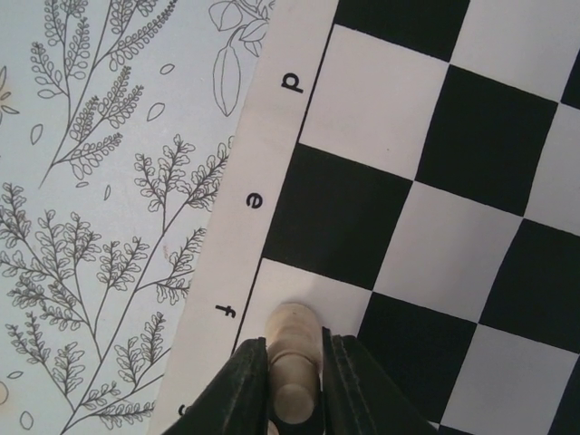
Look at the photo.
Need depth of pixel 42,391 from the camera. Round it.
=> About 13 cm.
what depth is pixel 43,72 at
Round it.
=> About 12 cm.
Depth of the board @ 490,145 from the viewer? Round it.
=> About 12 cm.
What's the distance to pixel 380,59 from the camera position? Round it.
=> About 12 cm.
